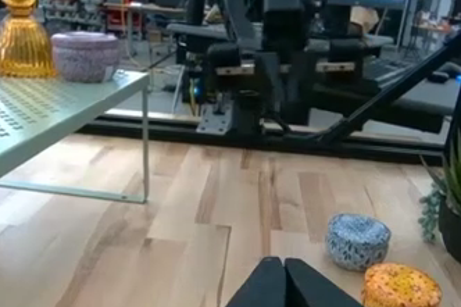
> Which way should the orange patterned puck be pushed to move it toward the nearest side edge of the photo, left or right?
right
> Which way must the camera pan, left or right, for the orange patterned puck to arrive at the middle of the frame?
right
